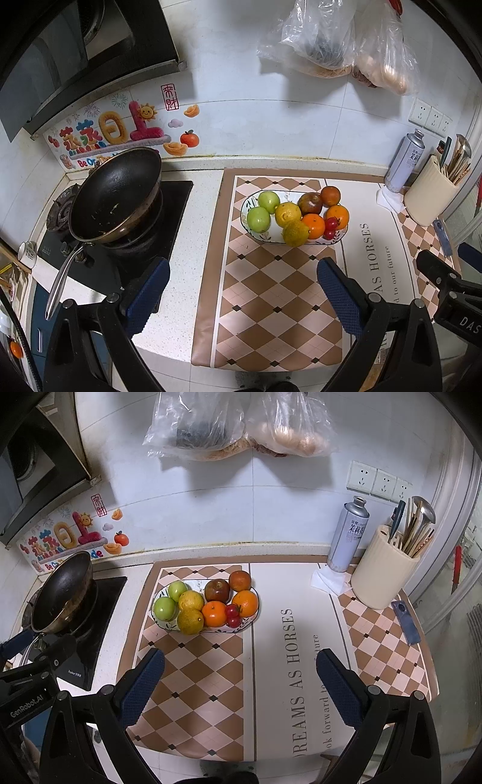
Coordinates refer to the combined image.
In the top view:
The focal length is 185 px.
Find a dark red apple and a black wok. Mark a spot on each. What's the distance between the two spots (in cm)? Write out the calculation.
Dark red apple: at (310, 203), depth: about 42.0 cm
Black wok: at (116, 196), depth: about 46.6 cm
Gap in the image plane: about 54.4 cm
Depth gap = 46.6 - 42.0 = 4.6 cm
Total distance = sqrt(gap in the image plane^2 + depth gap^2) = sqrt(54.4^2 + 4.6^2) = 54.6 cm
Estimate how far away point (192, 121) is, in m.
0.48
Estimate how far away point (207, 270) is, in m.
0.39
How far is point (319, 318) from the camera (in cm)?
30.6
